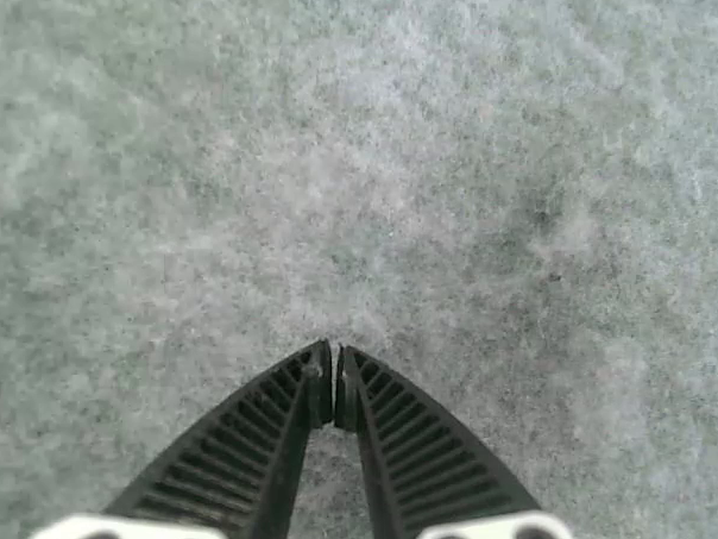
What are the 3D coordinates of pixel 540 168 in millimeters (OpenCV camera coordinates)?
(54, -30, 158)

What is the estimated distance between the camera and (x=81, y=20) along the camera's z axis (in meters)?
0.13

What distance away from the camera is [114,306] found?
129 mm

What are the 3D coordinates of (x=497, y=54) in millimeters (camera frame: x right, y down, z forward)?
(41, -63, 158)

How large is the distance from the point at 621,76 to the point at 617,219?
0.05 meters

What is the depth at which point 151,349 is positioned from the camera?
0.13 meters

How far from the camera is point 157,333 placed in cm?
13.1

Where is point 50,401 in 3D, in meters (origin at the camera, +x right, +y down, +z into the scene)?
(-0.070, 0.030, 0.125)

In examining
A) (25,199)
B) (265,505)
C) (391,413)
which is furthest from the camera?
(25,199)

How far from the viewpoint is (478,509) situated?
3.14 inches

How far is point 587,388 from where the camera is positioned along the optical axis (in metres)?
0.15

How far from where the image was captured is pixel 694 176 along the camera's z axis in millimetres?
170

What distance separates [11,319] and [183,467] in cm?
6.6

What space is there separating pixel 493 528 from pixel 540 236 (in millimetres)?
101

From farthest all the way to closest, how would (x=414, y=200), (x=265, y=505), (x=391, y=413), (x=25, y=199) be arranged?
1. (x=414, y=200)
2. (x=25, y=199)
3. (x=391, y=413)
4. (x=265, y=505)

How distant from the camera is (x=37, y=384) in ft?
0.41

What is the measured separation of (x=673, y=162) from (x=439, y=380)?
0.10 metres

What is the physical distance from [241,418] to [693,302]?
0.475 ft

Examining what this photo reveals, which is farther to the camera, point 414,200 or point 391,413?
point 414,200

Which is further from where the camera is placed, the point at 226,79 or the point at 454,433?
the point at 226,79

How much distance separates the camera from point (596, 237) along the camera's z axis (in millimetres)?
160

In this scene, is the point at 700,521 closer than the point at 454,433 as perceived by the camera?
No

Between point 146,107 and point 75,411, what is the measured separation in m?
0.07
